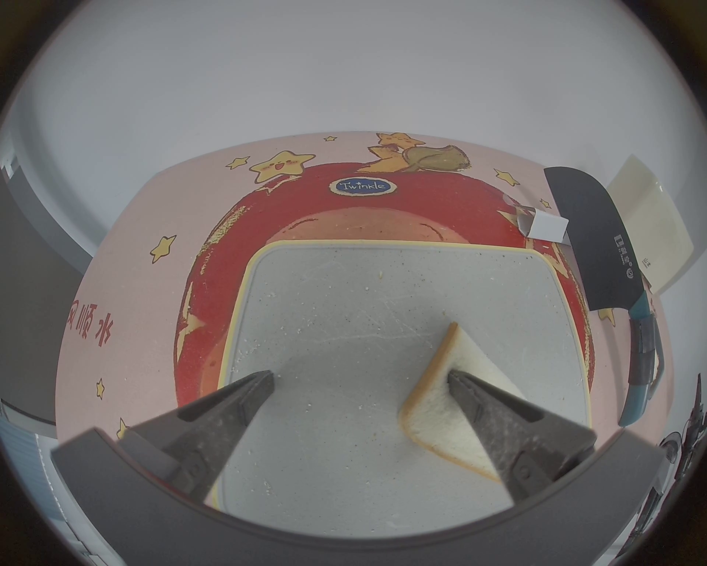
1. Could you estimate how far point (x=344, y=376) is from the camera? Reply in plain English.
I'd estimate 97 mm.
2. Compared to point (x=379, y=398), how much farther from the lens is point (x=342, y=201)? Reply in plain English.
About 81 mm further away.
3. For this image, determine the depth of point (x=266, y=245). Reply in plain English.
Roughly 147 mm from the viewpoint.
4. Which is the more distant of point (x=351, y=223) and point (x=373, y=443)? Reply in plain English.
Probably point (x=351, y=223).
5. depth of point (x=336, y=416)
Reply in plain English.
Roughly 86 mm from the viewpoint.
